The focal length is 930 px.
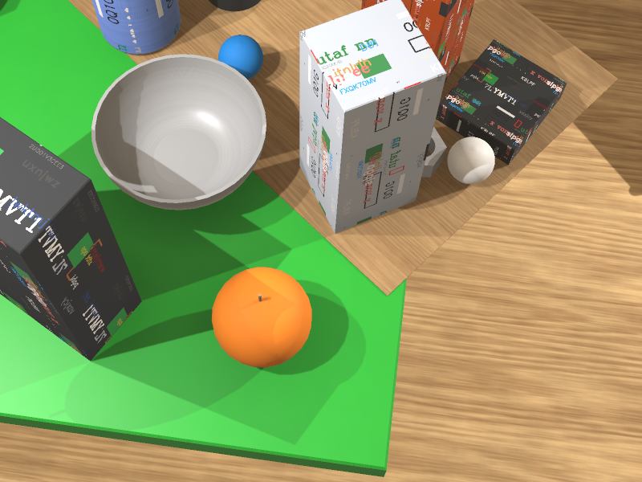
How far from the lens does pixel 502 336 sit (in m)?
1.560

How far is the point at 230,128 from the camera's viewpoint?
81.1cm

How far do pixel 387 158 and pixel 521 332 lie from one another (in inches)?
36.75

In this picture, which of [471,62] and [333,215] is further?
[471,62]

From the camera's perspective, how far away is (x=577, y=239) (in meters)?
1.640

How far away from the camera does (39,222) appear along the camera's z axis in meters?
0.555

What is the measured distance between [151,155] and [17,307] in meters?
0.169

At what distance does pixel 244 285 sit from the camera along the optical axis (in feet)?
2.261

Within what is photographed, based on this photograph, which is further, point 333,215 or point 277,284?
point 333,215

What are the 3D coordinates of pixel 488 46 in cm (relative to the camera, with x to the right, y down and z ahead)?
(15.0, -17.4, 83.6)

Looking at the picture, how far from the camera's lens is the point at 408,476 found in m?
1.459

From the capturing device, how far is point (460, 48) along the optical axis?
0.832m

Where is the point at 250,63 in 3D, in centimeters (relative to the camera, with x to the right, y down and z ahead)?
(-6.1, -15.5, 81.6)

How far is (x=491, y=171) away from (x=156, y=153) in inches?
11.30

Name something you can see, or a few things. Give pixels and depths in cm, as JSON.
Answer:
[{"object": "box", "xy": [501, 100], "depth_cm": 81.1}]

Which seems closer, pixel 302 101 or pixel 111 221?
pixel 302 101

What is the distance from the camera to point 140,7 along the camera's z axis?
0.794m

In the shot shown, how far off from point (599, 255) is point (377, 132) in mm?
1070
